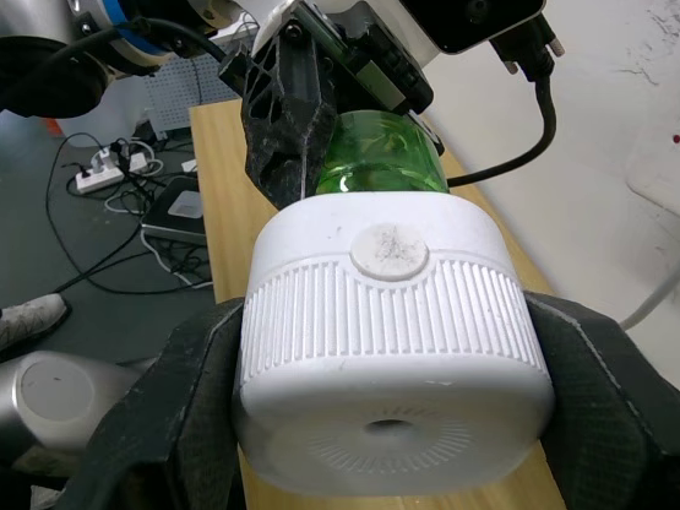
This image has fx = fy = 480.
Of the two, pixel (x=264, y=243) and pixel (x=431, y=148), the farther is pixel (x=431, y=148).
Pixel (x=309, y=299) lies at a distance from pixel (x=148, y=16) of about 22.4 centimetres.
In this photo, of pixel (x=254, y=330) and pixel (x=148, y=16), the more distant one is pixel (x=148, y=16).
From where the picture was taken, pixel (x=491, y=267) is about 8.1 centimetres away.
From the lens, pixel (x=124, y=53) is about 25.6 centimetres away.
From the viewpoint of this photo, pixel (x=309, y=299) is 7.4 centimetres away.
